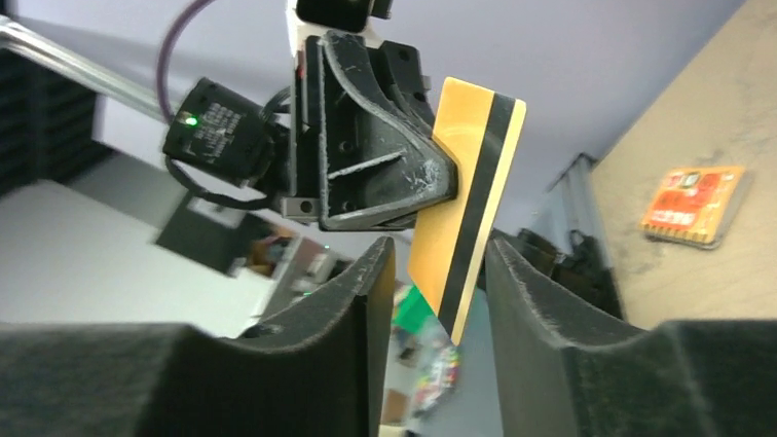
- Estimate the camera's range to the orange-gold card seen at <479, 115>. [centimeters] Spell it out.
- Fifteen centimetres.
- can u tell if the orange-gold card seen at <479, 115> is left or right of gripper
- Right.
